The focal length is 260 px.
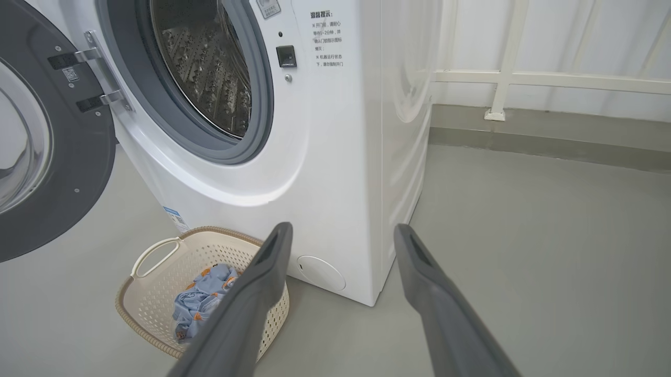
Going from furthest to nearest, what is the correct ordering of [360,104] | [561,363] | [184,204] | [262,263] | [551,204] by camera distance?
1. [551,204]
2. [184,204]
3. [561,363]
4. [360,104]
5. [262,263]

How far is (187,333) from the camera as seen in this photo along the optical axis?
0.428 metres

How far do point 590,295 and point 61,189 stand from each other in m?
1.010

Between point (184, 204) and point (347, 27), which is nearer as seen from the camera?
point (347, 27)

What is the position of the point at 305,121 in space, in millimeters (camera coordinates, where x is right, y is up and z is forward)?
(-36, 82, 316)

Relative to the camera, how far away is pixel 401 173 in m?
0.469

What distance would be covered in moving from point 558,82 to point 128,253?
1.429 m

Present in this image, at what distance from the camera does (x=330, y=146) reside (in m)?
0.307

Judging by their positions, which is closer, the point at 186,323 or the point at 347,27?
the point at 347,27

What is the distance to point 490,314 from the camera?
0.476m

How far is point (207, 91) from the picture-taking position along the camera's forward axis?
1.690 ft

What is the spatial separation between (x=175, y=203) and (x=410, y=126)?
0.555 meters

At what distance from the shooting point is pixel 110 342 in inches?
20.21

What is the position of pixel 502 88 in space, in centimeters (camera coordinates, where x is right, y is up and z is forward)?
(58.9, 35.5, 89.4)

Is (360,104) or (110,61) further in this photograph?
(110,61)

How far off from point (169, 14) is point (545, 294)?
0.867m

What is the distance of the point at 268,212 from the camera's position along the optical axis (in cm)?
45.4

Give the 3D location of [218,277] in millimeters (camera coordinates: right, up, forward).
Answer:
(-232, -177, 518)

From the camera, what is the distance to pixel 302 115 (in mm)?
316

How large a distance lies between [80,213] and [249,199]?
342 mm

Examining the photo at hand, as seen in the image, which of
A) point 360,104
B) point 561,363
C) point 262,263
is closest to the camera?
point 262,263

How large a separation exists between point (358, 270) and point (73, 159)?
1.768 feet

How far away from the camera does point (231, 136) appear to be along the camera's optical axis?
18.73 inches
